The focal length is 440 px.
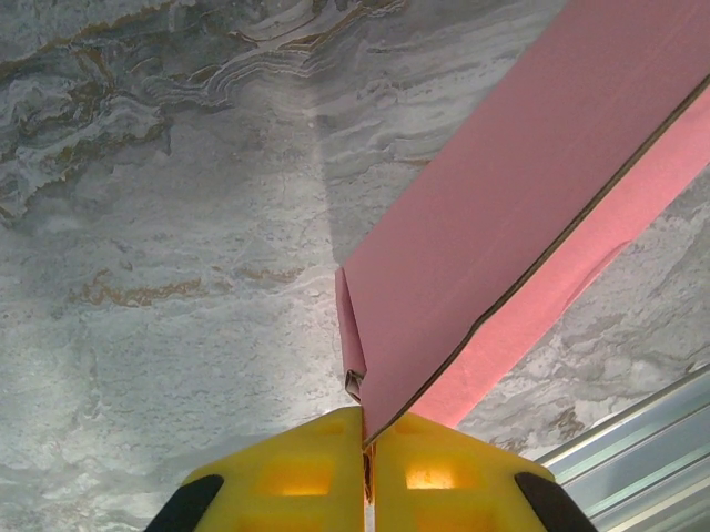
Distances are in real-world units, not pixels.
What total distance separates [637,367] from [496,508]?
23.3 cm

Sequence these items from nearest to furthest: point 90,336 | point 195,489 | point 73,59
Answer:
1. point 195,489
2. point 73,59
3. point 90,336

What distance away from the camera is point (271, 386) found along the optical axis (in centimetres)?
24.1

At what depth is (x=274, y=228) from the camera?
226 mm

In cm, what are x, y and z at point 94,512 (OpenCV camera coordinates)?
(-15.6, 14.4, 25.2)

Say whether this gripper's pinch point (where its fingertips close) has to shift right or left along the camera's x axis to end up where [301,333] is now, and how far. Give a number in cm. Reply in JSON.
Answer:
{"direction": "left", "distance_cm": 3.3}

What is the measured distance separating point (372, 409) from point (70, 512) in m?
0.27

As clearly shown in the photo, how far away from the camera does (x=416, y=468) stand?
0.231 ft

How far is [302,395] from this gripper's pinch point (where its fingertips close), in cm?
15.7

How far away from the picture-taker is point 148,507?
25.2 centimetres

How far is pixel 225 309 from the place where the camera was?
233 mm

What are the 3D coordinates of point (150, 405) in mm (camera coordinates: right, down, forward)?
(-117, 77, 242)

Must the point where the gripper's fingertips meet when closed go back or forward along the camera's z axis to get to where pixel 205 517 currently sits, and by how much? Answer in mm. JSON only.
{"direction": "back", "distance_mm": 39}

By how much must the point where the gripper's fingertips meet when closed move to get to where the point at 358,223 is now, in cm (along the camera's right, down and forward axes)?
(-0.2, -5.7, 13.3)

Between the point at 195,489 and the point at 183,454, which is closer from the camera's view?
the point at 195,489

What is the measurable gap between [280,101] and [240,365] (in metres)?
0.14

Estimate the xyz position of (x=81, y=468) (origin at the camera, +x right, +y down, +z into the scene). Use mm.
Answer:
(-160, 116, 247)

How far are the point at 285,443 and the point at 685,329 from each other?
10.02 inches

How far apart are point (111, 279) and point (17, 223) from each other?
0.06m

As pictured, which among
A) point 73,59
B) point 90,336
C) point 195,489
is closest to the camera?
point 195,489

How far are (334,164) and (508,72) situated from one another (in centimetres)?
9.6

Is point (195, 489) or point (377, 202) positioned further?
point (377, 202)

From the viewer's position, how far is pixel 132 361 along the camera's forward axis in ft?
0.78

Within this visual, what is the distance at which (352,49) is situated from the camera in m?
0.21

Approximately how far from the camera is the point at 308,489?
0.231 ft

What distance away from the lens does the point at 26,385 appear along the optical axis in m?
0.24
